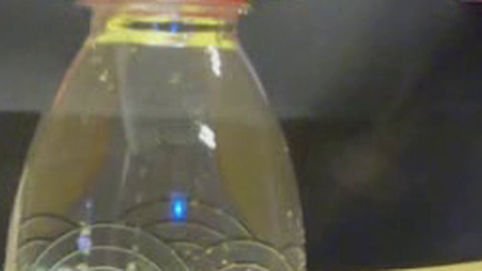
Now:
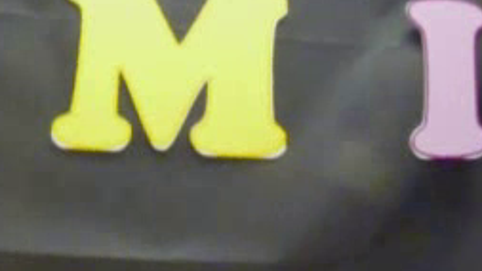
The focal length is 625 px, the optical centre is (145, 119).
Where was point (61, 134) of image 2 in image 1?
out of view
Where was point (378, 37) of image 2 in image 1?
out of view
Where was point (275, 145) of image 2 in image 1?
out of view
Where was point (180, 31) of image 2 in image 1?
out of view
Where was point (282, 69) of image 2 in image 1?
out of view
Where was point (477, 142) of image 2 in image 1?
out of view
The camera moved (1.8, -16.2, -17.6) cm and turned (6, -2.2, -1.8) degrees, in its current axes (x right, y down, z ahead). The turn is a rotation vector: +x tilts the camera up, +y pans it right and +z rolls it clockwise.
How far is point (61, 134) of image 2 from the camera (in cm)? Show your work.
Same point in image 1: out of view, so can't triangulate
Depth by eye ~ 88.6 cm
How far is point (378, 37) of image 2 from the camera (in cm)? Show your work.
Same point in image 1: out of view, so can't triangulate
Depth by eye ~ 97.8 cm
